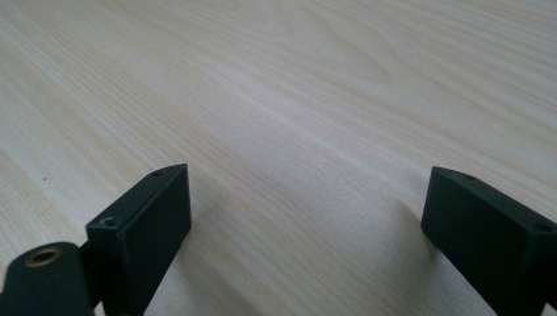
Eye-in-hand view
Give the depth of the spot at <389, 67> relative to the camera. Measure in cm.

~14 centimetres

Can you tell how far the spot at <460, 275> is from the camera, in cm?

~9 centimetres

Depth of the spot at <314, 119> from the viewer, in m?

~0.12 metres

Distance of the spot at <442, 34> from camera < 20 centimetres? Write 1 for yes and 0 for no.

1

